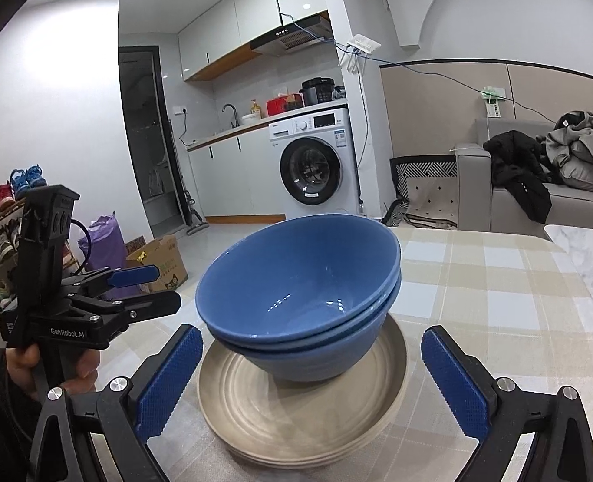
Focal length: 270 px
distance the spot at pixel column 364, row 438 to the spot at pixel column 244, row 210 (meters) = 2.71
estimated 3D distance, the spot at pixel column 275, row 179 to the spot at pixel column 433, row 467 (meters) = 2.29
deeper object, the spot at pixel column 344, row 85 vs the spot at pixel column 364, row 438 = spot at pixel column 344, row 85
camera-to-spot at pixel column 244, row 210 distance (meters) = 2.76
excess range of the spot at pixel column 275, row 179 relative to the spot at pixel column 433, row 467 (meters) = 2.15
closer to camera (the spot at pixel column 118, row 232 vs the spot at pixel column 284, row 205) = spot at pixel column 118, row 232
